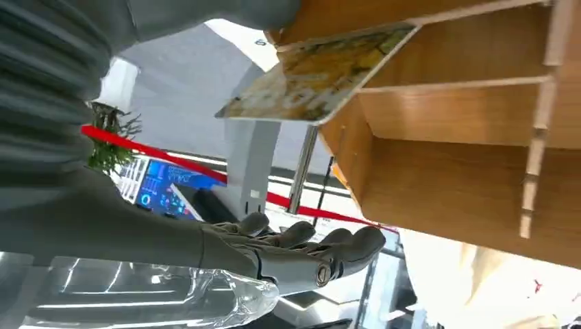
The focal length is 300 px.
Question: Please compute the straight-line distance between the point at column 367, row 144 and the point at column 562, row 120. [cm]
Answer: Approx. 10.9 centimetres

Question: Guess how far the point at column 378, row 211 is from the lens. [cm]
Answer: Approx. 21.0 centimetres

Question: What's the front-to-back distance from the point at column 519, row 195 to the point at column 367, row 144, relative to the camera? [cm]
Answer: Approx. 5.2 centimetres

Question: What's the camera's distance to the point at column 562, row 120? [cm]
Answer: Approx. 15.0 centimetres

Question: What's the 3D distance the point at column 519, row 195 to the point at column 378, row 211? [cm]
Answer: Approx. 8.2 centimetres

